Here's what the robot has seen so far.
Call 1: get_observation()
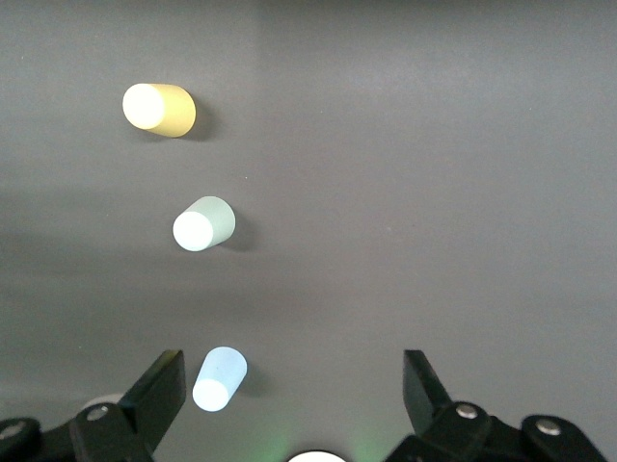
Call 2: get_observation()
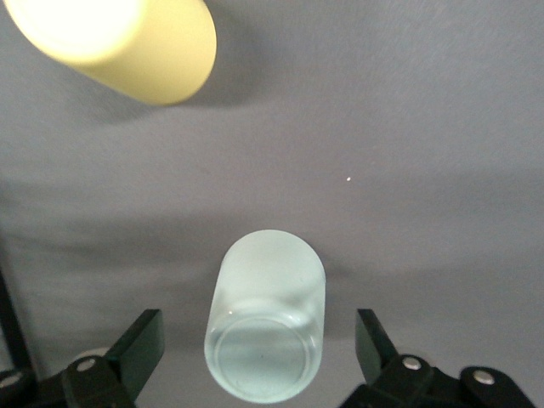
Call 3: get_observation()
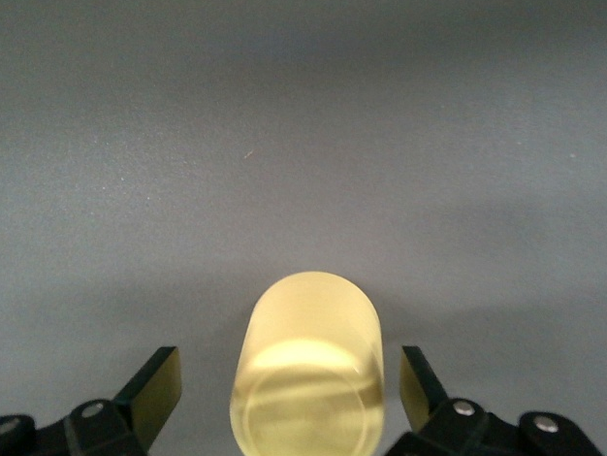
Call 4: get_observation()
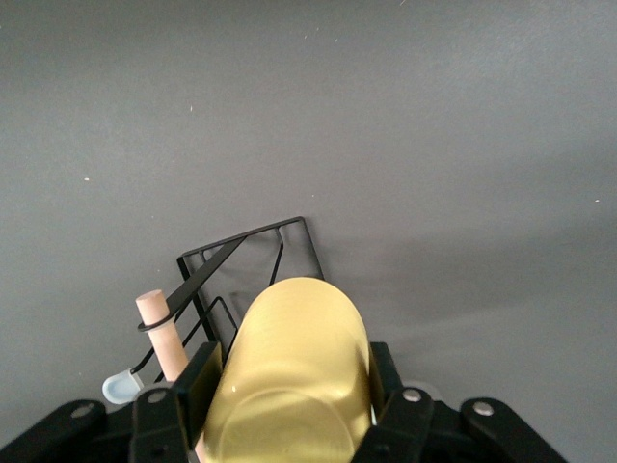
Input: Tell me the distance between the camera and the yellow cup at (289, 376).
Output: The camera is 12.0 cm from the yellow cup at (289, 376).
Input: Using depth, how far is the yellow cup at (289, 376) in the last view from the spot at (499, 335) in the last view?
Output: About 32.6 cm apart.
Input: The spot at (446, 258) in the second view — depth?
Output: The spot at (446, 258) in the second view sits about 23.4 cm away.
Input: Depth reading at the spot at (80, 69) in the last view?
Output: That's 34.1 cm.
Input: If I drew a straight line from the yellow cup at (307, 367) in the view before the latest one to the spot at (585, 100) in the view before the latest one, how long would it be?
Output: ~20.7 cm
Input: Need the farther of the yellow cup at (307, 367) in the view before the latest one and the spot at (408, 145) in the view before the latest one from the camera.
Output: The spot at (408, 145) in the view before the latest one is further away.
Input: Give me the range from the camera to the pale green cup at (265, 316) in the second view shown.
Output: 14.9 cm.
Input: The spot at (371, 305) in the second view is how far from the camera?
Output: 24.3 cm from the camera.
